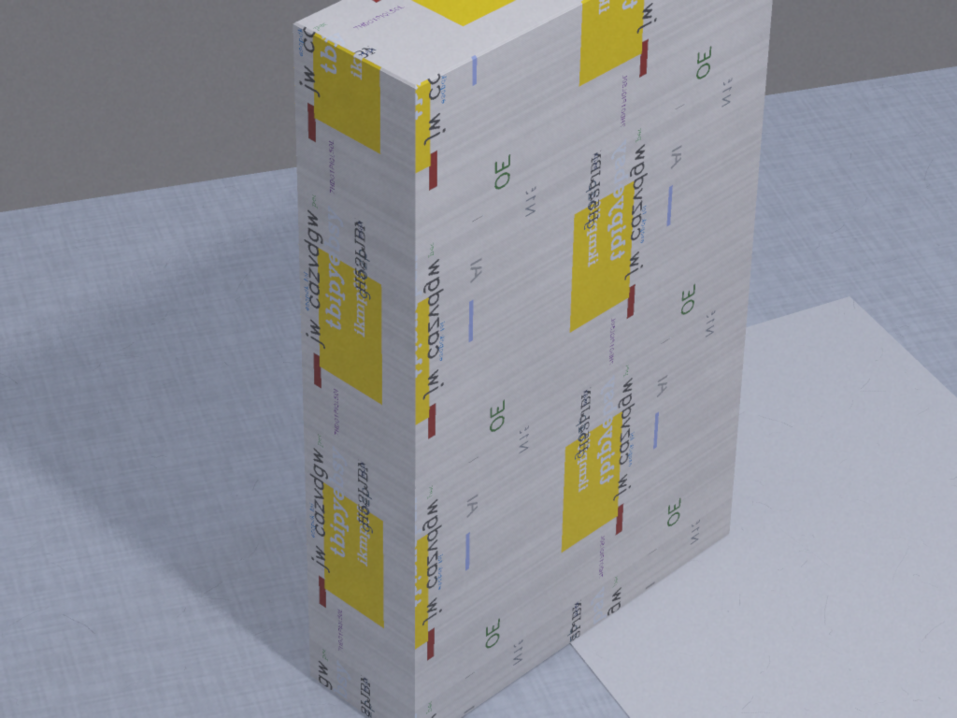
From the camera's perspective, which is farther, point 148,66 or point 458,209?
point 148,66

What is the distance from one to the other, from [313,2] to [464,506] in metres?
2.313

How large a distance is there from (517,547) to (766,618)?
13.1cm

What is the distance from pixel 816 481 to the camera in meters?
1.298

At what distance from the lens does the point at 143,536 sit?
1.264m

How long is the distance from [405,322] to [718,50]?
163mm

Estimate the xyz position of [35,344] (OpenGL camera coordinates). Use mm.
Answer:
(-202, 7, -1373)

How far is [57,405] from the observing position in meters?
1.337

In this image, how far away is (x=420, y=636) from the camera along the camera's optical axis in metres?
1.128

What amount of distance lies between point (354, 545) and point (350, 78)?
0.203 m

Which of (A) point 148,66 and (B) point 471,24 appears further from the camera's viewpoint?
(A) point 148,66

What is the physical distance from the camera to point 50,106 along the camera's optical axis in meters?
3.187

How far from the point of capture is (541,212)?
1.067 m

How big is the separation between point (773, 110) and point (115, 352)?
0.383 m

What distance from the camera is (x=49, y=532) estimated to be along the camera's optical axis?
4.151ft

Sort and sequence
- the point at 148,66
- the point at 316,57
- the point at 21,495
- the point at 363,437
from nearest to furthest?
the point at 316,57
the point at 363,437
the point at 21,495
the point at 148,66

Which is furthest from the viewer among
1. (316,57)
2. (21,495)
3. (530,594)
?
(21,495)

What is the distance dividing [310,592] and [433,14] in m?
0.256

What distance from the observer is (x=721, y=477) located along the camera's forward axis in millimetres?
1243

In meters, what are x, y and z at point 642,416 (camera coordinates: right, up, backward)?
(0.064, -0.022, -1.176)

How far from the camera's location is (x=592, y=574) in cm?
120.1

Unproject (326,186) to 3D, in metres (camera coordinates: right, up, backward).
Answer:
(-0.053, 0.060, -1.044)

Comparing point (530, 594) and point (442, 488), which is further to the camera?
point (530, 594)
